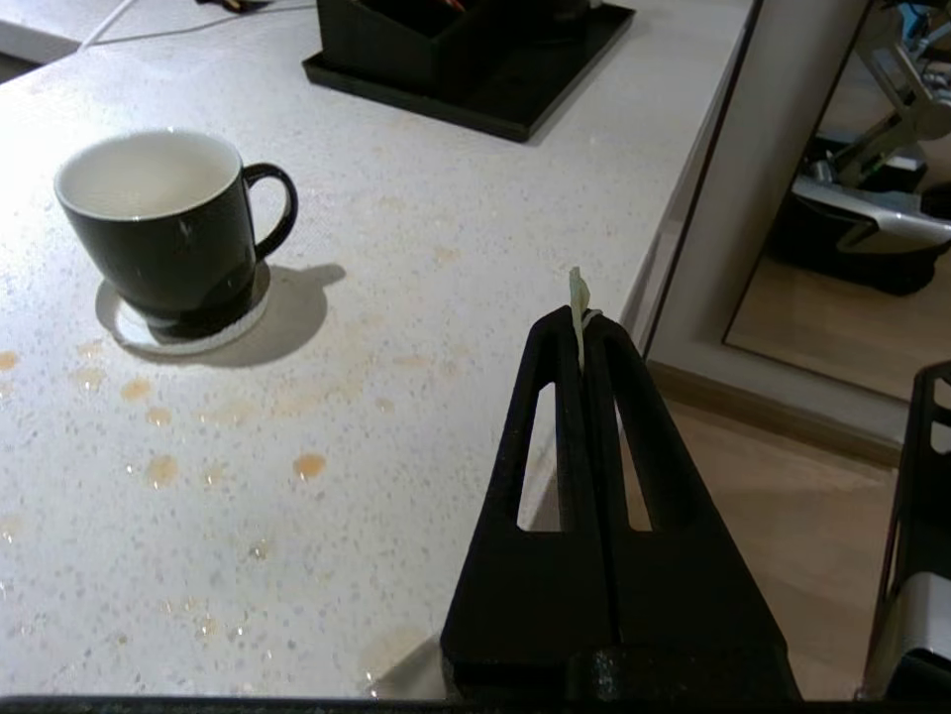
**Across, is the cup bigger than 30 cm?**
no

